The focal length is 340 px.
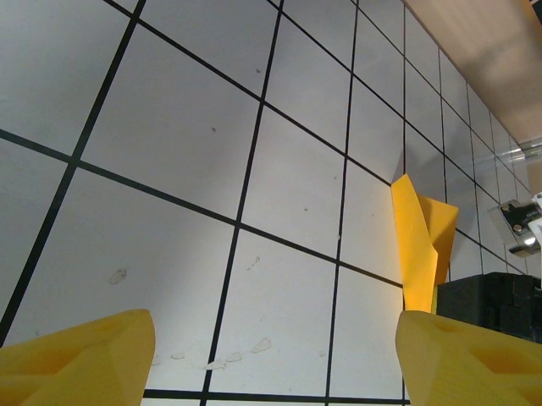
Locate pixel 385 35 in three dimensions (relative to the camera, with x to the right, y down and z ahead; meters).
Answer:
(0.145, -0.211, 0.415)

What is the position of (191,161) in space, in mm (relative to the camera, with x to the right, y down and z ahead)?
(-48, -27, 206)

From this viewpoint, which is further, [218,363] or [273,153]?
[273,153]

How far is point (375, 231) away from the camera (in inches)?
12.45

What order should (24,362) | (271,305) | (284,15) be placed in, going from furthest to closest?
(284,15)
(271,305)
(24,362)

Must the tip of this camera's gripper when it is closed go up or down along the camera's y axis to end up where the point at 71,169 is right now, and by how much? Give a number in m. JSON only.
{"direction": "up", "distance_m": 0.052}

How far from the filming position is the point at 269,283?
0.226 metres

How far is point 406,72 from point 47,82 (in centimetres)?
40.8

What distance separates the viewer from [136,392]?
84 millimetres

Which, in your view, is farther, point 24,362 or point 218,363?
point 218,363

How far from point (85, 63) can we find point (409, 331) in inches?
7.72

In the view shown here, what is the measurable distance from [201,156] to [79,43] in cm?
8.9

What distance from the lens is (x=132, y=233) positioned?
0.176m

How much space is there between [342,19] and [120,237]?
0.322 m

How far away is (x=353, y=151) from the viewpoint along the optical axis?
0.319 m

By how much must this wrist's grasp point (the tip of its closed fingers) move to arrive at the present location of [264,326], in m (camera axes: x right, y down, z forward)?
(-0.005, 0.044, 0.123)

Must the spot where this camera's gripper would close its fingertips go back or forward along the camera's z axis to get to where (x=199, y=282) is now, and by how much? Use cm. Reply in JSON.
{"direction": "forward", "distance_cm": 10.0}

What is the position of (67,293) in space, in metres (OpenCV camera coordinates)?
(-0.093, 0.041, 0.152)

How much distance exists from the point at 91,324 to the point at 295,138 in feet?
0.713

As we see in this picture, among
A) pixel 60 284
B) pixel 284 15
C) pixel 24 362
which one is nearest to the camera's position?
pixel 24 362

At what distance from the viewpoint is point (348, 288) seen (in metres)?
0.275

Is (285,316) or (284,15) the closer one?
(285,316)

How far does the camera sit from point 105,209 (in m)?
0.170

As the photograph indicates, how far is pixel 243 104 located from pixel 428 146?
0.957ft

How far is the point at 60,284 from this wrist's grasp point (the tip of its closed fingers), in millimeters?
112

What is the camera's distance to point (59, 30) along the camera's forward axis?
17.3cm

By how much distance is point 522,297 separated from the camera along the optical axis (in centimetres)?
23.5
